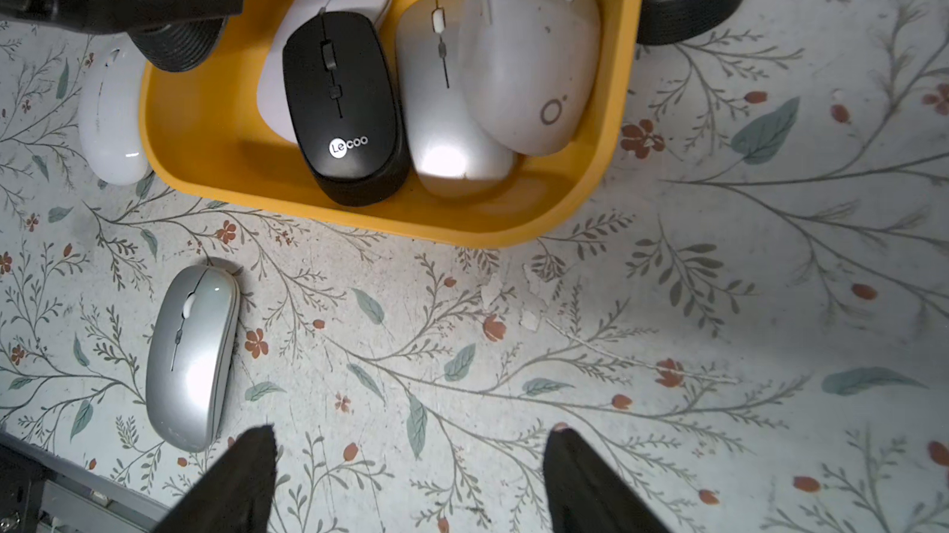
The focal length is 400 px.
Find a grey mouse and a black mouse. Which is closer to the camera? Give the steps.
Grey mouse: pixel (189, 360), depth: about 25.5 cm
Black mouse: pixel (337, 78), depth: about 21.4 cm
Comparison: 21.4 < 25.5
Closer: black mouse
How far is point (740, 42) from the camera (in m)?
0.197
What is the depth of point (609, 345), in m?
0.201
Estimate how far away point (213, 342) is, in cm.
25.5
